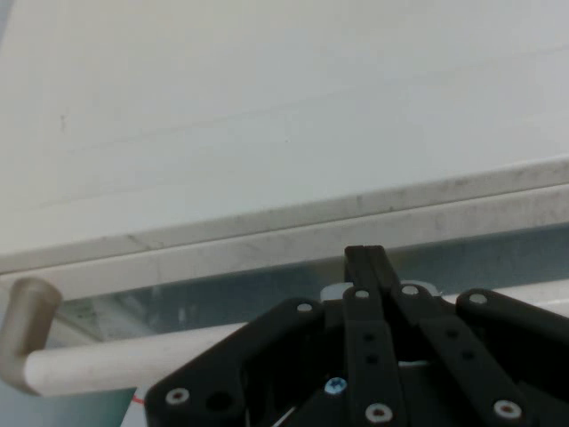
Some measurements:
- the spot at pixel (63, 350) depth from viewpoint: 23.0 cm
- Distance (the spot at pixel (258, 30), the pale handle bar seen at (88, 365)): 18.3 cm
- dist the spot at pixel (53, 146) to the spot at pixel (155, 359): 12.5 cm
